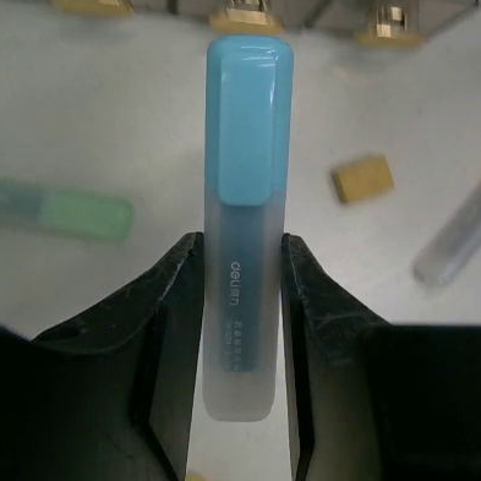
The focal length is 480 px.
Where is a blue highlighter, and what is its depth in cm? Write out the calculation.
Pixel: (247, 200)
Endpoints: (242, 421), (250, 36)
Size in pixels = sqrt((250 - 242)^2 + (421 - 36)^2) = 385 px
True size ≈ 11.2 cm
Depth = focal length * true size / size in pixels = 480 * 11.2 / 385 = 14.0 cm
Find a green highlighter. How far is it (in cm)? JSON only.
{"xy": [14, 202], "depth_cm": 25.0}
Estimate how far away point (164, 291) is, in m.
0.095
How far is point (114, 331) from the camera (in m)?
0.075
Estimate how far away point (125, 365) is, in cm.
6.1
